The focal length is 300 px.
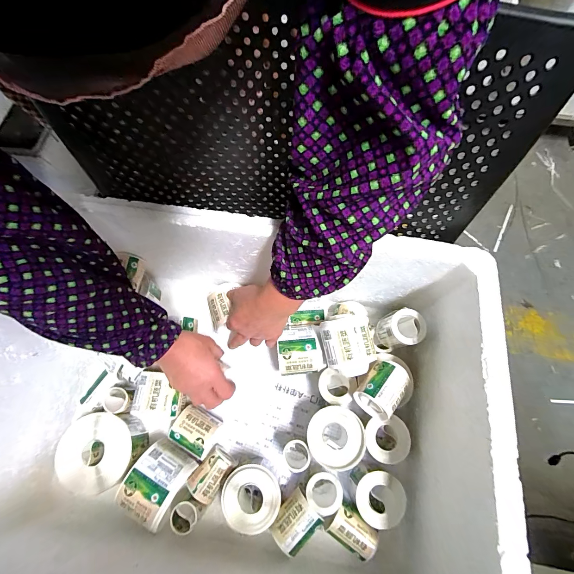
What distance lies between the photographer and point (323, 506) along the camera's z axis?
1.237ft

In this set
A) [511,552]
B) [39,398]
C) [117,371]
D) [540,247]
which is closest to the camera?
[511,552]

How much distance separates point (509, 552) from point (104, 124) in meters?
0.523

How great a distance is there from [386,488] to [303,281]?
30.3 cm

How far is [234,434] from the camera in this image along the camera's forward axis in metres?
0.459

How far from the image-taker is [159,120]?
0.984ft

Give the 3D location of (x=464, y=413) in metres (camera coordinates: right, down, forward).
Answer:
(0.186, 0.132, 0.310)

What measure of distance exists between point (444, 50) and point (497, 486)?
1.079 ft

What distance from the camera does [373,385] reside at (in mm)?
381

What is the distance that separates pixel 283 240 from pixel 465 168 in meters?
0.182

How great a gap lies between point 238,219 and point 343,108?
0.586 feet

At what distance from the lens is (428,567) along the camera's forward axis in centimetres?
33.7

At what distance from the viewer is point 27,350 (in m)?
0.356

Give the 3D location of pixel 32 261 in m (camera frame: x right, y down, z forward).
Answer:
(-0.224, -0.022, 0.261)

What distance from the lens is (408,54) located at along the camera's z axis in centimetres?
16.4

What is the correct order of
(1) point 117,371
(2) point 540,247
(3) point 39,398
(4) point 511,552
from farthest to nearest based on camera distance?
1. (2) point 540,247
2. (1) point 117,371
3. (3) point 39,398
4. (4) point 511,552

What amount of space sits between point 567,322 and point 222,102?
4.167ft

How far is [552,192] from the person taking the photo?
3.534ft

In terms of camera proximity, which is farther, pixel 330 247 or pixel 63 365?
pixel 63 365

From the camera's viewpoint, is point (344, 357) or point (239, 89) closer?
point (239, 89)

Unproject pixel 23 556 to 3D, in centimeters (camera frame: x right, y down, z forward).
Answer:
(-26.7, 27.3, 30.1)

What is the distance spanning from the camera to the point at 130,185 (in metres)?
0.358

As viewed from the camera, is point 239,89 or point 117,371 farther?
point 117,371
